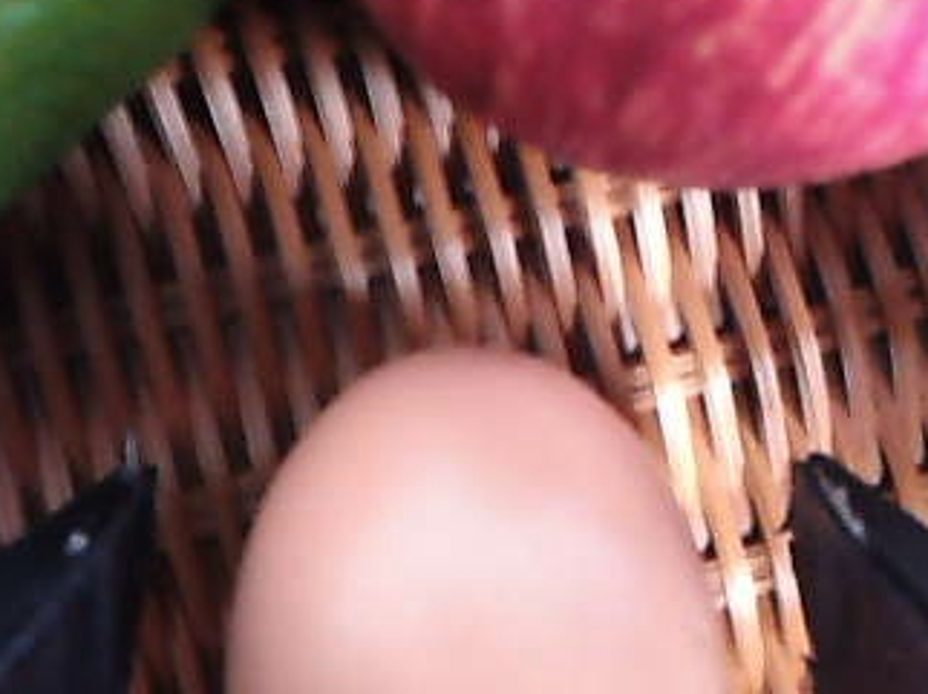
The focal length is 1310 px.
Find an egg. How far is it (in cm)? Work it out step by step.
Location: (479, 646)
Edge pixels: (232, 614), (716, 614)
Size in pixels = 716 - 232 = 484 px
Real size ≈ 4.1 cm
Depth = focal length * real size / size in pixels = 1310 * 4.1 / 484 = 11.1 cm
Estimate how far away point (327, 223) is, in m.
0.14
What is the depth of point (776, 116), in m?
0.08
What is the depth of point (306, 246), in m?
0.14
